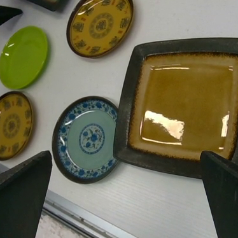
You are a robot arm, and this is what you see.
Q1. Am I, at my fingertips, closer than 0.59 m to the amber plate at (x=188, y=105)?
A1. yes

